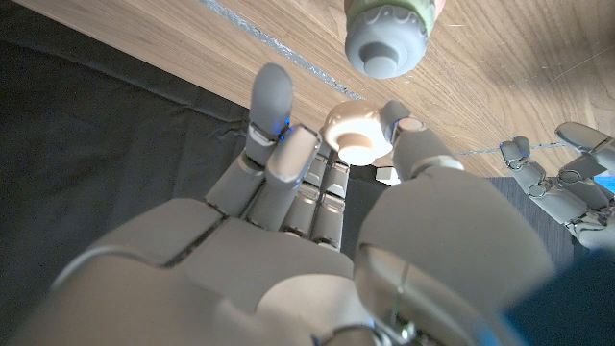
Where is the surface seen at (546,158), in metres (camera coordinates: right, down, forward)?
(0.497, -0.044, 0.454)

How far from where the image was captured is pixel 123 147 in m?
0.41

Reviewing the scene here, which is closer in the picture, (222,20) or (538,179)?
(538,179)

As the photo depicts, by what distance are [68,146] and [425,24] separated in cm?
54.7

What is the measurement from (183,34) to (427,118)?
0.43 m

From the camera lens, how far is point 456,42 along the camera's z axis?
0.793 ft

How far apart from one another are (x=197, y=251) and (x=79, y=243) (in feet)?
1.61

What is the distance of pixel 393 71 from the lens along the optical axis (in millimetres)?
163

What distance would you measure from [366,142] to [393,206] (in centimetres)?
7.9

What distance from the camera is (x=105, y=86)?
0.40 meters

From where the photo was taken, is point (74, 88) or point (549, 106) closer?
point (549, 106)

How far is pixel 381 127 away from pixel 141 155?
1.573 feet

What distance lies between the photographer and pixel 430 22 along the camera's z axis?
0.498ft

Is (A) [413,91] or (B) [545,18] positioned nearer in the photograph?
(B) [545,18]

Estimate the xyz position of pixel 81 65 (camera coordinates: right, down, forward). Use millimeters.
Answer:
(-411, -189, 383)

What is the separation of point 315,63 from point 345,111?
0.23 m

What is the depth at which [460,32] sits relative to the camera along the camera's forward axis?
22.9 cm

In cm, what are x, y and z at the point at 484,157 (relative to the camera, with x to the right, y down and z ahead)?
(41.8, -5.2, 51.6)

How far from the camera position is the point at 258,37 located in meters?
0.30

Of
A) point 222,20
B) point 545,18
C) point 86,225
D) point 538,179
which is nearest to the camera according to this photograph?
point 545,18

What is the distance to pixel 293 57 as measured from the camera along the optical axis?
0.32 metres

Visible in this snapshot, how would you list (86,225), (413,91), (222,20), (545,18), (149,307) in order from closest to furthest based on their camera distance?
(149,307)
(545,18)
(222,20)
(413,91)
(86,225)

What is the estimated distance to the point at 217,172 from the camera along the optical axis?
50.2 centimetres
